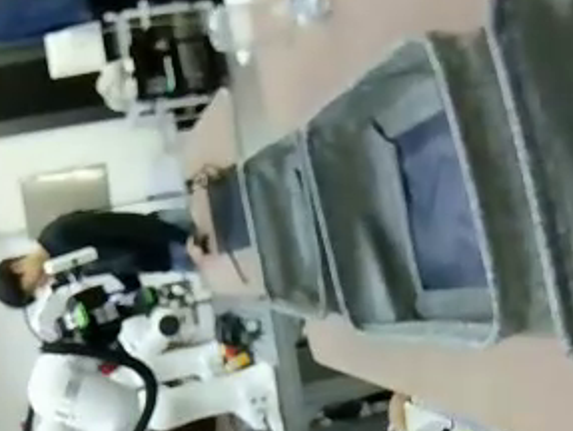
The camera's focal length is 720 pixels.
(1) Find the distance between pixel x=146, y=84 and the camera.
(A) 2519 mm
(B) 5322 mm
(C) 11244 mm
(D) 23754 mm
Solution: B
(2) Does pixel x=360, y=150 or pixel x=314, y=286 sit farther from the camera?
(A) pixel x=360, y=150
(B) pixel x=314, y=286
Solution: B
(3) How far away does pixel x=488, y=318 sit from the point where this was shot?
(A) 416 mm
(B) 592 mm
Solution: B
(4) What's the depth of pixel x=392, y=110 in this frame?
(A) 700 mm
(B) 424 mm
Solution: A
(5) I need the actual distance from pixel x=34, y=194 to pixel x=180, y=410, not the on-screen one.
(A) 7344 mm
(B) 4412 mm
Solution: B
(6) which of pixel x=34, y=194 and pixel x=180, y=410 does the camera see from farther away
(A) pixel x=180, y=410
(B) pixel x=34, y=194
Solution: B
